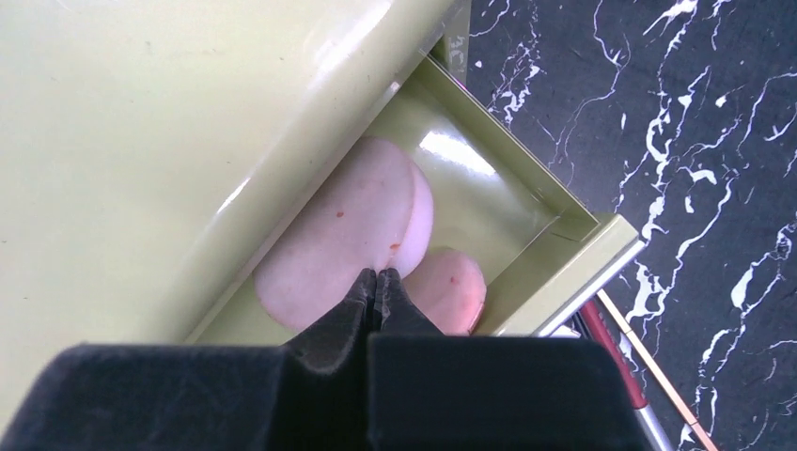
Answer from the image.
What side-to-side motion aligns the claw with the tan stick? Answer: right by 197 mm
